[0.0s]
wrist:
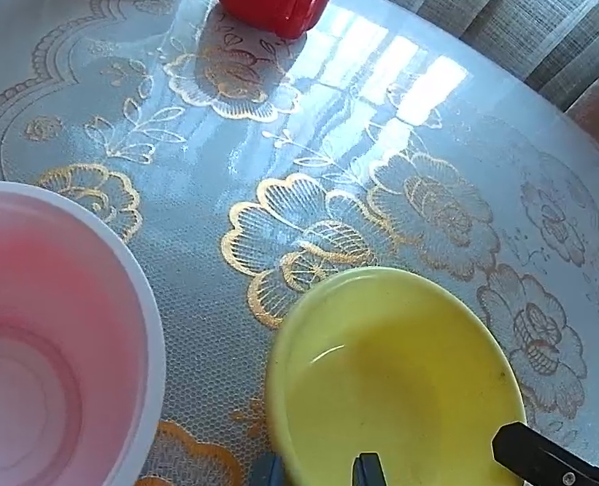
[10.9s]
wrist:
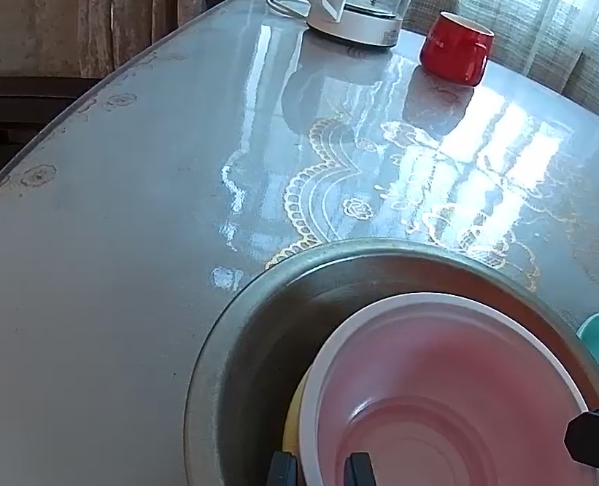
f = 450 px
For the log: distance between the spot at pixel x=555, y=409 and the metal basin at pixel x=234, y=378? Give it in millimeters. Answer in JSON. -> {"answer_mm": 121}
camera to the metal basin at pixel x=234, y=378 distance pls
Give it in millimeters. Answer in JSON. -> {"answer_mm": 128}
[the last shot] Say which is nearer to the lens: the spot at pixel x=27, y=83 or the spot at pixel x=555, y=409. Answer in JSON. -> {"answer": "spot at pixel x=555, y=409"}
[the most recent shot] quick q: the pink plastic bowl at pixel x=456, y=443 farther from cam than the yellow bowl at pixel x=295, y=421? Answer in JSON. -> {"answer": true}
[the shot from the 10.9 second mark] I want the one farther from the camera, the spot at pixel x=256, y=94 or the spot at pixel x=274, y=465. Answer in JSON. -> {"answer": "spot at pixel x=256, y=94"}
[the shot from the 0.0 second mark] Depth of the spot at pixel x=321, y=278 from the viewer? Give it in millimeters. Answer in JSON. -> {"answer_mm": 213}
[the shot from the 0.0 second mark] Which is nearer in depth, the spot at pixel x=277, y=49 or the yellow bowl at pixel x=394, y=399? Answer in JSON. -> {"answer": "yellow bowl at pixel x=394, y=399"}
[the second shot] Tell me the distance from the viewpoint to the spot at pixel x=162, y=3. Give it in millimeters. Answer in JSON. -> {"answer_mm": 956}
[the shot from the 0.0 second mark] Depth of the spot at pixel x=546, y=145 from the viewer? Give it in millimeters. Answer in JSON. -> {"answer_mm": 484}
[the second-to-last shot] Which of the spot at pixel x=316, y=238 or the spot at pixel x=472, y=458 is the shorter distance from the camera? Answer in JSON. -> {"answer": "spot at pixel x=472, y=458"}
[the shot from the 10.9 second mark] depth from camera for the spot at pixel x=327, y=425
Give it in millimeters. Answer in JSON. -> {"answer_mm": 148}
